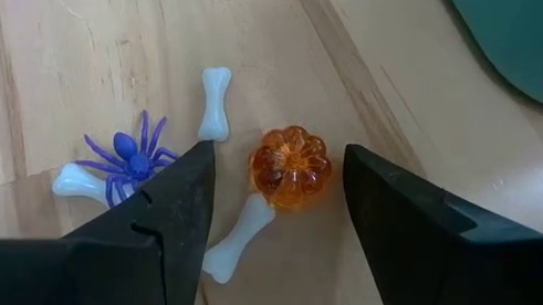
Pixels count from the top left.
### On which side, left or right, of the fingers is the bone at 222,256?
left

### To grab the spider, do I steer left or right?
left

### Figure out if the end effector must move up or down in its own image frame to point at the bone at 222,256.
down

